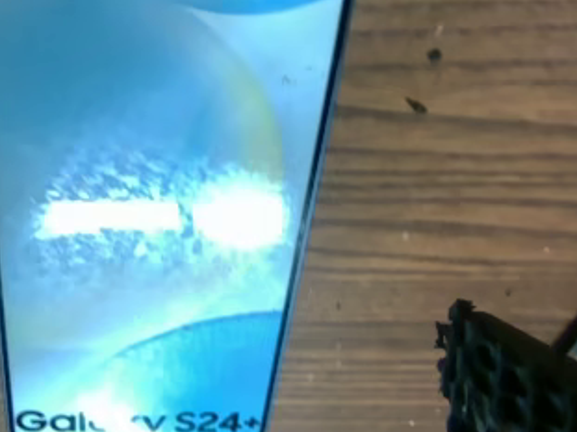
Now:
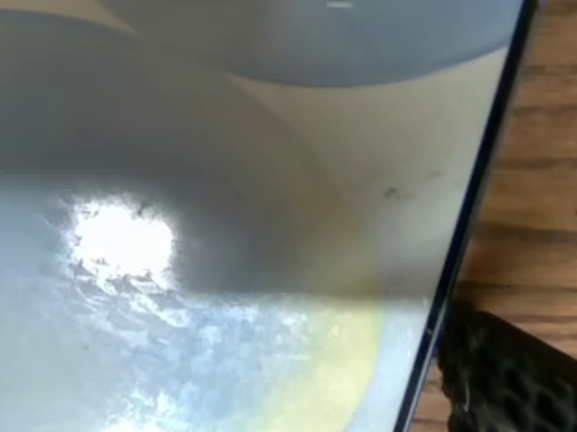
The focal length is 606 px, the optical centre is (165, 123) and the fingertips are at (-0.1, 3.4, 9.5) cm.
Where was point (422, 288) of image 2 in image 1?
[307, 145]
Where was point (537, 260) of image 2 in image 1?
[385, 132]
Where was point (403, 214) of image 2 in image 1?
[293, 93]
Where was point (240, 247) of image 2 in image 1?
[196, 118]
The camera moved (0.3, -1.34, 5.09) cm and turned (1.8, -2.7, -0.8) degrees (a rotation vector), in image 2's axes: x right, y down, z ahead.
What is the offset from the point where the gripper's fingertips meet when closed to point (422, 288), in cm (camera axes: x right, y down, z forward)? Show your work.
Match in image 1: (307, 145)
Lens distortion: small
With the camera's turn undone = (307, 145) rotated by (-1.8, 2.7, 0.8) degrees = (337, 167)
Disparity in y = 167 - 288 = -121 px
Pixels from centre = 167 - 123 = 44 px
Depth = (focal length * move down - pixels from centre * move ahead) / disparity = (606 * (-1.34) - 44 * 5.09) / (-121) = (-812.04 - 223.96) / (-121) = -1036 / (-121) = 8.6 cm
Right of the camera = (x - centre x) * depth / focal length = (422 - 165) * 8.6 / 606 = 3.6 cm
Down from the camera = (y - centre y) * depth / focal length = (288 - 123) * 8.6 / 606 = 2.3 cm
Offset = (right, down, depth) - fingertips = (3.6, 2.3, 8.6) - (-0.1, 3.4, 9.5) = (3.7, -1.1, -0.9) cm
Between the fingers? maybe
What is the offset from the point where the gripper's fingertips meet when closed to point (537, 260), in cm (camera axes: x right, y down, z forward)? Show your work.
Match in image 1: (385, 132)
Lens distortion: small
With the camera's turn undone = (385, 132) rotated by (-1.8, 2.7, 0.8) degrees = (418, 155)
Disparity in x = 418 - 537 = -119 px
Pixels from centre = 418 - 165 = 253 px
Depth = (focal length * move right - pixels from centre * move ahead) / disparity = (606 * 0.3 - 253 * 5.09) / (-119) = (181.8 - 1287.77) / (-119) = -1105.97 / (-119) = 9.3 cm
Right of the camera = (x - centre x) * depth / focal length = (537 - 165) * 9.3 / 606 = 5.7 cm
Down from the camera = (y - centre y) * depth / focal length = (260 - 123) * 9.3 / 606 = 2.1 cm
Offset = (right, down, depth) - fingertips = (5.7, 2.1, 9.3) - (-0.1, 3.4, 9.5) = (5.8, -1.3, -0.2) cm
Between the fingers? no
